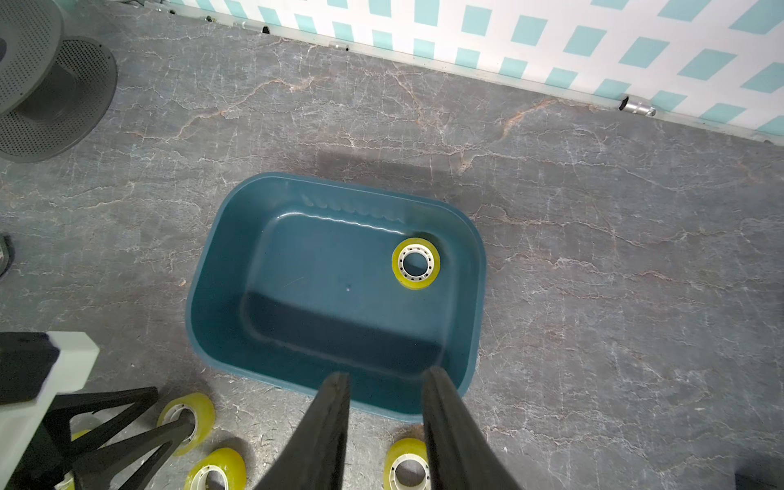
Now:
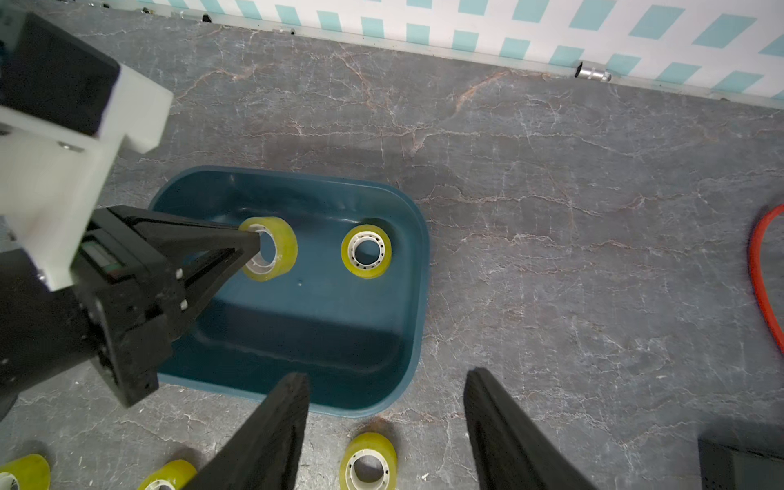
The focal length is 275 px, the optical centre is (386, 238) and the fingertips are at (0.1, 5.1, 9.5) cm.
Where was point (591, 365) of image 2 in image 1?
[629, 391]
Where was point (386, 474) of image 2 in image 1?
[427, 480]
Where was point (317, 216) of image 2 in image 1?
[368, 225]
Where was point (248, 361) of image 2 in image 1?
[297, 358]
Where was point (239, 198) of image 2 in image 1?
[292, 202]
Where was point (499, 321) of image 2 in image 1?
[540, 340]
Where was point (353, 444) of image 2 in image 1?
[397, 448]
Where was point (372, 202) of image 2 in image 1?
[423, 217]
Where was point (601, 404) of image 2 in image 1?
[639, 430]
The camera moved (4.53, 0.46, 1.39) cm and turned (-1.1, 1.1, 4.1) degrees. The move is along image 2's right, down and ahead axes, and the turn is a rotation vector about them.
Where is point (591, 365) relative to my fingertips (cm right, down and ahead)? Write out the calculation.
Same point in image 1: (629, 391)
Lens distortion: small
Corrected for the turn = (629, 391) rotated by (1.1, -1.1, -4.1) degrees = (627, 365)
Parallax in x = 627 - 591 = 36 px
Pixels from centre = 627 - 386 = 241 px
Depth = (focal length * move right - pixels from centre * move ahead) / parallax = (275 * 4.53 - 241 * 1.39) / 36 = (1245.75 - 334.99) / 36 = 910.76 / 36 = 25.3 cm
Right of the camera: about 18.9 cm
Down from the camera: about 11.0 cm
From the fingertips = (right, down, depth) - fingertips = (18.9, 11.0, 25.3) - (0.1, 5.1, 9.5) = (18.8, 5.9, 15.8) cm
Is that point where the fingertips would close? no
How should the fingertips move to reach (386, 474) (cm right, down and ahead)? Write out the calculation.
Same point in image 1: (427, 480)
Lens distortion: small
Corrected for the turn = (427, 480) rotated by (1.1, -1.1, -4.1) degrees = (438, 467)
Parallax in x = 438 - 386 = 52 px
Pixels from centre = 438 - 386 = 52 px
Depth = (focal length * move right - pixels from centre * move ahead) / parallax = (275 * 4.53 - 52 * 1.39) / 52 = (1245.75 - 72.28) / 52 = 1173.47 / 52 = 22.6 cm
Right of the camera: about 0.0 cm
Down from the camera: about 18.1 cm
From the fingertips = (right, down, depth) - fingertips = (0.0, 18.1, 22.6) - (0.1, 5.1, 9.5) = (-0.1, 13.0, 13.1) cm
Is that point where the fingertips would close? no
